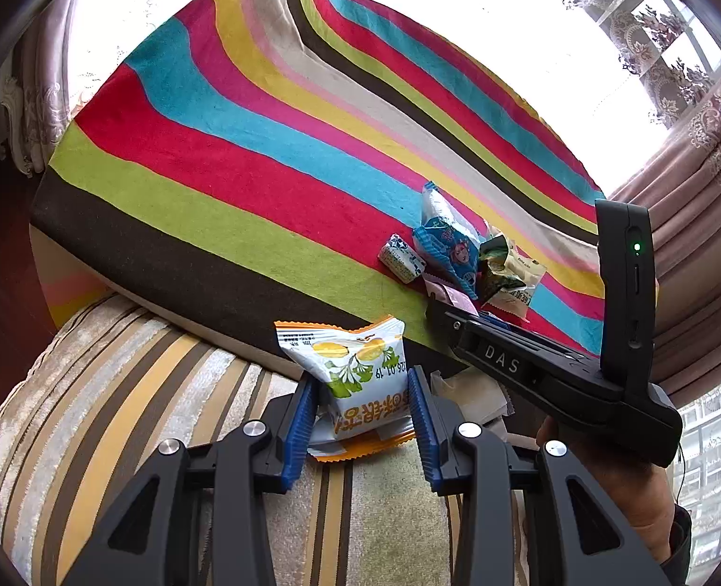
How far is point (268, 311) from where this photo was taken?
16.1 cm

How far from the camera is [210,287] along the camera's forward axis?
0.151 meters

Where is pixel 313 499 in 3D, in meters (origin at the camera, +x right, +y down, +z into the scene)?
(-0.018, 0.078, 0.089)

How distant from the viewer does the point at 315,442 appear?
0.102m

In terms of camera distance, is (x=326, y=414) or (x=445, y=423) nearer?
(x=445, y=423)

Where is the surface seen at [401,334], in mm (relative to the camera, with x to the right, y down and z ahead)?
(18, 18, 127)

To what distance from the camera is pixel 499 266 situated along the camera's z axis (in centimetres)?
25.3

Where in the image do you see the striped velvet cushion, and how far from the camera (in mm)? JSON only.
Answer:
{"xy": [129, 414], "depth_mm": 80}

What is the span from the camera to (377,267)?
0.217m

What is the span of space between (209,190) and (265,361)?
129 millimetres

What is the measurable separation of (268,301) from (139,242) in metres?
0.093

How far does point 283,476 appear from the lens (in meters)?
0.062

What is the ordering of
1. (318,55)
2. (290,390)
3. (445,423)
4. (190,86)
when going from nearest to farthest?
(445,423) < (290,390) < (190,86) < (318,55)

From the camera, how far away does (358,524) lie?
0.087m

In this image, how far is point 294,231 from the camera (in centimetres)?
19.8

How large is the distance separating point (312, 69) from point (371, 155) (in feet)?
0.561

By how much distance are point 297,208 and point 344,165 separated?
0.086 metres

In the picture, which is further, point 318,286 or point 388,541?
point 318,286
